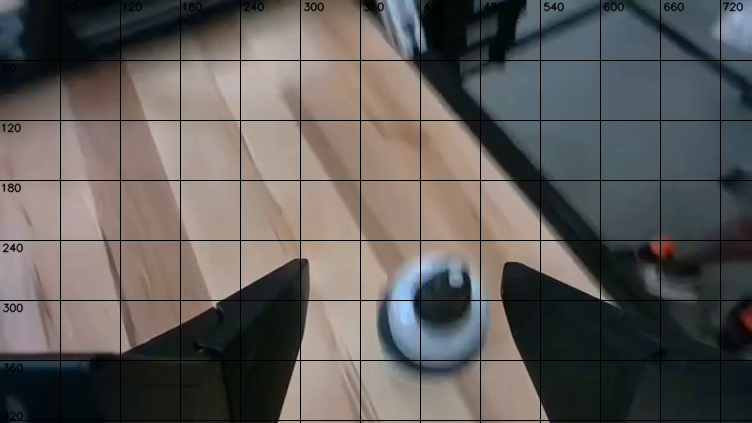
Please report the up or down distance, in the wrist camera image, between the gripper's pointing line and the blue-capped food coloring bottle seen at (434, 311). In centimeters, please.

down 0.1

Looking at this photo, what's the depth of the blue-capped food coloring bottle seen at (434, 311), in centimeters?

9.7

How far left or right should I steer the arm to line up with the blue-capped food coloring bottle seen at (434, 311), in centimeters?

right 0.4

